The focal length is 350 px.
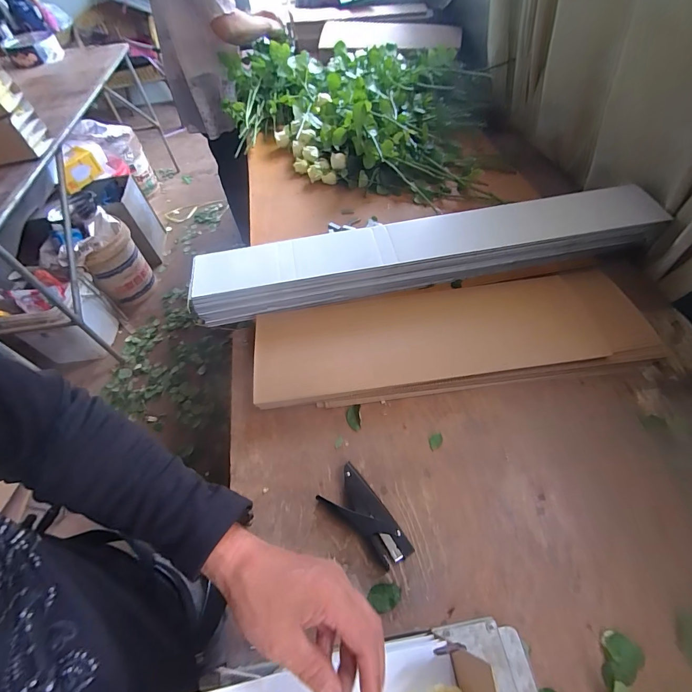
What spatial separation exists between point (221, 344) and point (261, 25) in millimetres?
1212

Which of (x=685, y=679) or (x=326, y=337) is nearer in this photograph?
(x=685, y=679)

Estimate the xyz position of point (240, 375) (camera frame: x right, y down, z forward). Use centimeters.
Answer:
(-20.7, 5.8, 69.6)

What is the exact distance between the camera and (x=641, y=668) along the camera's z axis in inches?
16.73

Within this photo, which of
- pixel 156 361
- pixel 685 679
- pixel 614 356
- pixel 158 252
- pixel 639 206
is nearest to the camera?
pixel 685 679

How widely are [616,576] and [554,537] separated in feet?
0.27

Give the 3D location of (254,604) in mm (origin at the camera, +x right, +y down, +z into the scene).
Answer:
(-68, 193, 265)

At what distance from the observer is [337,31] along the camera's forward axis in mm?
1643

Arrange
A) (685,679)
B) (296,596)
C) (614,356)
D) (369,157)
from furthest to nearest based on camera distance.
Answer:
1. (369,157)
2. (614,356)
3. (685,679)
4. (296,596)

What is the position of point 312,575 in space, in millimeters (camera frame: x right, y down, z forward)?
(-26, 179, 277)

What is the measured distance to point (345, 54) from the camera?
132.8 cm

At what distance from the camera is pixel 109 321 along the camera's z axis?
160.3 cm

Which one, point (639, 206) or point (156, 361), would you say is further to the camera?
point (156, 361)

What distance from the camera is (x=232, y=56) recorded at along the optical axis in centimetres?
128.7

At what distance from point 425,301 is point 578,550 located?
0.47 metres

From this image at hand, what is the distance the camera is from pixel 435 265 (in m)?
0.73

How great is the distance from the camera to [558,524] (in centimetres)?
51.7

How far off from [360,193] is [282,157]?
0.33 meters

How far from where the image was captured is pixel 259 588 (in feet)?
0.89

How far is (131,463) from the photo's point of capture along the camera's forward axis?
0.999 ft

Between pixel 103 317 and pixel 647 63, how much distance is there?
1.95 meters

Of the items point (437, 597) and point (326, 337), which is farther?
point (326, 337)

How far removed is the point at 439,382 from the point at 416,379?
0.153 feet
